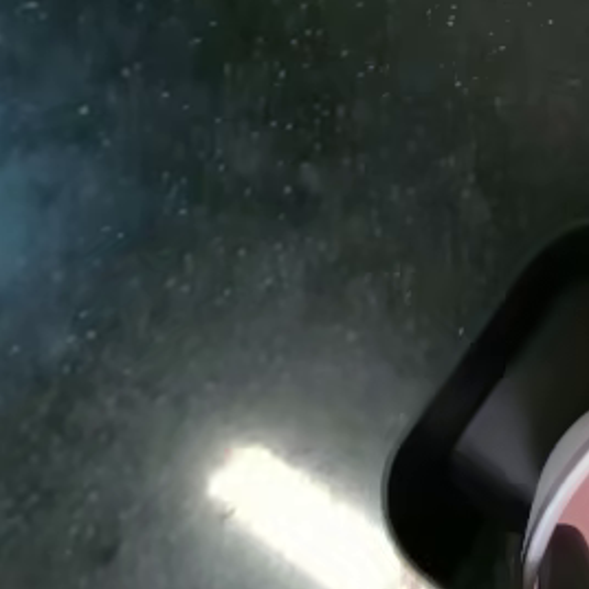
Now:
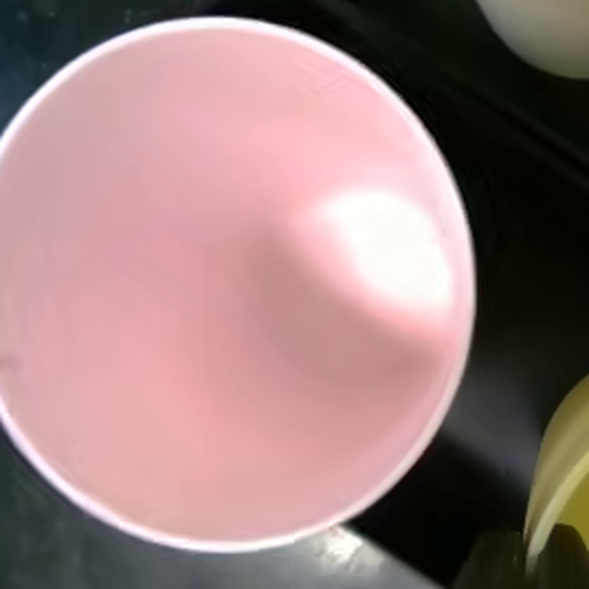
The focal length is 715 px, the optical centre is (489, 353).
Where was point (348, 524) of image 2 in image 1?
out of view
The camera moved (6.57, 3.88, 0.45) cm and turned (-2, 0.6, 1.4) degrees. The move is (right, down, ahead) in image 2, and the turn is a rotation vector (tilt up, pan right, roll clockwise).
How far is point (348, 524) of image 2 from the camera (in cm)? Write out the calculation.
Same point in image 1: out of view, so can't triangulate
Depth ≈ 18.5 cm
